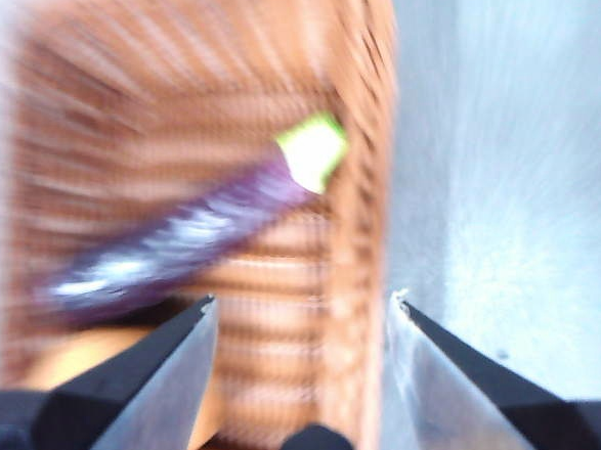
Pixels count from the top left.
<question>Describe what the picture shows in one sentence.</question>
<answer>A blurry view past two gripper fingers shows a brown woven basket holding a purple eggplant with a green end and a rounded orange-yellow object, beside a pale grey surface.</answer>
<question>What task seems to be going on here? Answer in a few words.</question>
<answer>Picking or placing items in a basket</answer>
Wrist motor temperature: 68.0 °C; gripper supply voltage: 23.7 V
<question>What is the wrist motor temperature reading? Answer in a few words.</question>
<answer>68.0 °C</answer>
<question>The spot at pixel <362, 140> is how far from the camera?</question>
<answer>17.5 centimetres</answer>
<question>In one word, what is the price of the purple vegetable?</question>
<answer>Unknown</answer>
